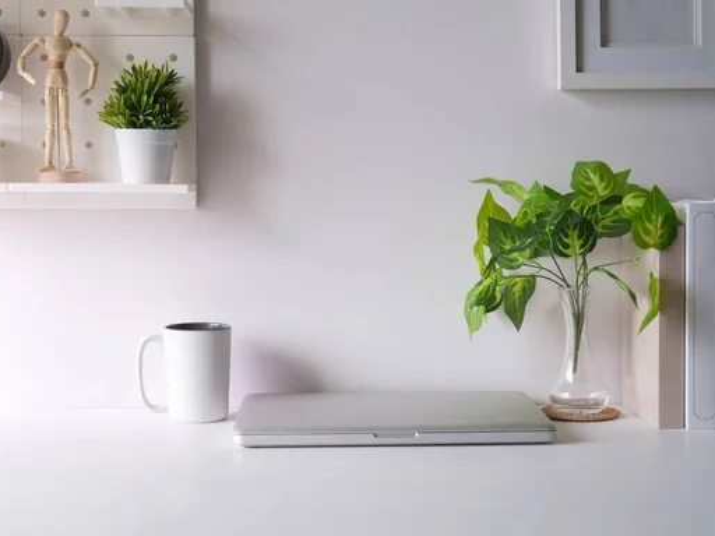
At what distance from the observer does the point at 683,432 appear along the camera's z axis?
1.25 meters

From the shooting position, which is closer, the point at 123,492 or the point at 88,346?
the point at 123,492

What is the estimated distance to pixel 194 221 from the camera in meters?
1.39

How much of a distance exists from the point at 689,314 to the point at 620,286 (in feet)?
0.30

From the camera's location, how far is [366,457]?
3.69 ft

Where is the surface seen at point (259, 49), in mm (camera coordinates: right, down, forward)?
(-139, -308, 1385)

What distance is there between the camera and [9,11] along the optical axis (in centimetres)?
135

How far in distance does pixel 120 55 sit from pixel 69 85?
0.08 m

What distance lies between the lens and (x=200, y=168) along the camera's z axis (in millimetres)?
1385

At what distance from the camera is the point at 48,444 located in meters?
1.19

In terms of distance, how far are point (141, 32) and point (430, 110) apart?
419mm

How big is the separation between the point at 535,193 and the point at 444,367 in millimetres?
284

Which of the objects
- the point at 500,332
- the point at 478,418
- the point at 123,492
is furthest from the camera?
the point at 500,332

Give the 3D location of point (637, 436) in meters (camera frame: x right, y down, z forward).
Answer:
(0.35, 0.21, 1.23)

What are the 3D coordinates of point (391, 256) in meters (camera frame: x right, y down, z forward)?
(0.05, -0.02, 1.41)

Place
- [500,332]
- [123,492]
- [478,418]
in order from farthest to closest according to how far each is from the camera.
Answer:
1. [500,332]
2. [478,418]
3. [123,492]

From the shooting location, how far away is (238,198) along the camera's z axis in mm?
1393

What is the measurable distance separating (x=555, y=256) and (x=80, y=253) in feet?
2.21

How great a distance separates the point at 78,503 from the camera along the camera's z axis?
3.10 ft

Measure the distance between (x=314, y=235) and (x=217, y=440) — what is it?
0.34 m

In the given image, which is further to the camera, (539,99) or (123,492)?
(539,99)

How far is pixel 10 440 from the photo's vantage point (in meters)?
1.21

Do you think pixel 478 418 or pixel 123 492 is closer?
pixel 123 492
